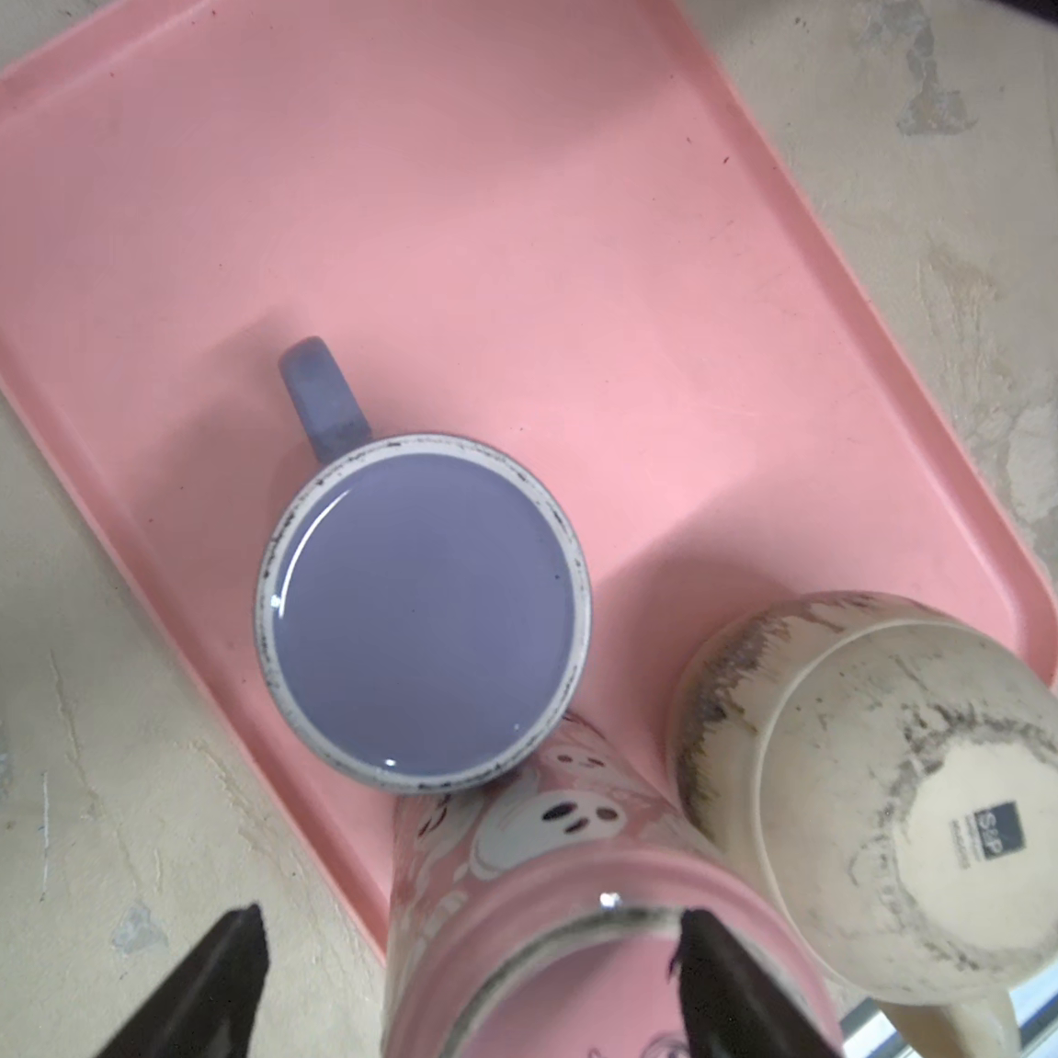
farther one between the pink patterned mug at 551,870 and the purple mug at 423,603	purple mug
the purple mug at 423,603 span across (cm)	7.1
